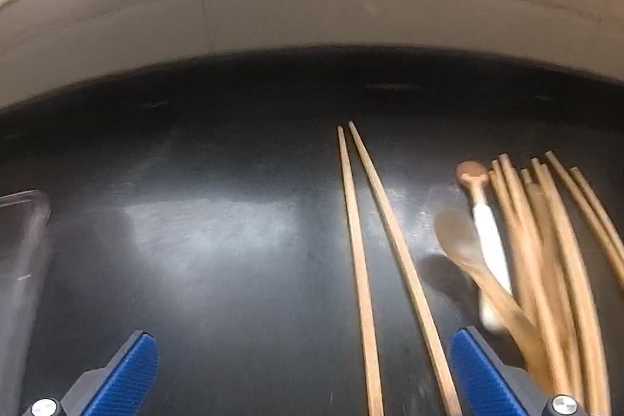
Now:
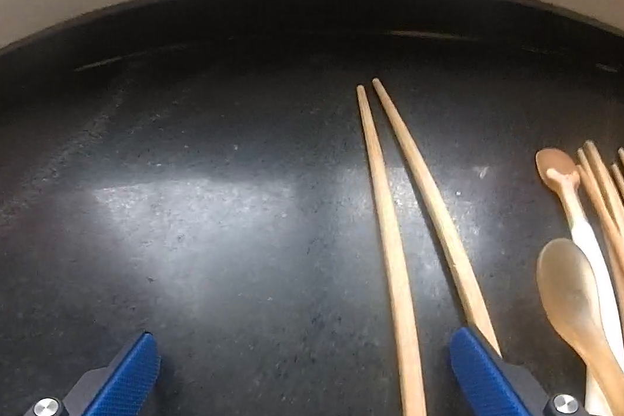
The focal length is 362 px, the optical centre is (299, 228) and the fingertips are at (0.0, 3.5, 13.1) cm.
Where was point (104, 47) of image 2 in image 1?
[154, 94]
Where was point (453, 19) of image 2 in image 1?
[416, 74]
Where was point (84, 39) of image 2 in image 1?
[138, 87]
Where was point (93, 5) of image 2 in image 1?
[147, 60]
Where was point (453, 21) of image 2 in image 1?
[416, 75]
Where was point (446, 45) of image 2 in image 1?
[410, 95]
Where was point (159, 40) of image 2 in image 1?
[198, 93]
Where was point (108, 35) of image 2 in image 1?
[158, 85]
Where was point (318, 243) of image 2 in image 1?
[305, 255]
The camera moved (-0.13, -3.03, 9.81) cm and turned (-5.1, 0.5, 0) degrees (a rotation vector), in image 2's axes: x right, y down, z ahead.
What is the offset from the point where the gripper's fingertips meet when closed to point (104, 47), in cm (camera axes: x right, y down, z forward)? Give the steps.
Match in image 1: (154, 94)
Lens distortion: too large to triangulate
Depth by eye ≈ 22.4 cm
Right of the camera ≈ -15.1 cm
Down from the camera ≈ -14.0 cm
From the fingertips = (right, down, depth) - fingertips = (-15.1, -14.0, 22.4) - (0.0, 3.5, 13.1) = (-15.1, -17.5, 9.3) cm
Between the fingers? no
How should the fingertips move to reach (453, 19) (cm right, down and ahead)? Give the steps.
Match in image 1: (416, 74)
Lens distortion: too large to triangulate
Depth by eye ≈ 21.8 cm
Right of the camera ≈ 11.4 cm
Down from the camera ≈ -15.5 cm
From the fingertips = (right, down, depth) - fingertips = (11.4, -15.5, 21.8) - (0.0, 3.5, 13.1) = (11.4, -19.0, 8.7) cm
Between the fingers? no
